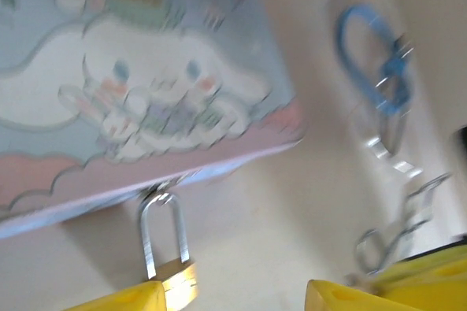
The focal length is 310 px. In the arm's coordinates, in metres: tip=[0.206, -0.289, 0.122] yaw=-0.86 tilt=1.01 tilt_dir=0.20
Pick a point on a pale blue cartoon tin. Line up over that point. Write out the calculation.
Pale blue cartoon tin: pixel (136, 111)
Where the gripper would land: (122, 296)
Error right in the picture ≈ -0.028 m, after correcting for the viewing angle (in raw pixels, the point is right of the landing spot)
Error up in the picture ≈ 0.068 m
Picture right, in the arm's axes = (cos(yaw), sin(yaw)) = (cos(-0.86), sin(-0.86)) = (0.652, -0.758)
Picture up, in the arm's axes = (-sin(yaw), cos(yaw)) = (0.758, 0.652)
Move = error right × picture right + error up × picture up = -0.028 × (0.652, -0.758) + 0.068 × (0.758, 0.652) = (0.033, 0.066) m
New position = tip + move = (0.206, -0.289) + (0.033, 0.066) = (0.239, -0.223) m
Length of the move = √(0.033² + 0.066²) = 0.074 m
Lined up before moving (within 0.02 m)? 0.074 ≥ 0.02, so no
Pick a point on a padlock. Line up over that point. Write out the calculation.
Padlock: pixel (171, 283)
Where the gripper would land: (122, 296)
Error right in the picture ≈ 0.019 m
Error up in the picture ≈ 0.006 m
Picture right, in the arm's axes = (cos(yaw), sin(yaw)) = (cos(-0.86), sin(-0.86)) = (0.652, -0.758)
Picture up, in the arm's axes = (-sin(yaw), cos(yaw)) = (0.758, 0.652)
Move = error right × picture right + error up × picture up = 0.019 × (0.652, -0.758) + 0.006 × (0.758, 0.652) = (0.017, -0.010) m
New position = tip + move = (0.206, -0.289) + (0.017, -0.010) = (0.223, -0.299) m
Length of the move = √(0.017² + (-0.010)²) = 0.01972 m
Lined up before moving (within 0.02 m)? 0.01972 < 0.02, so yes
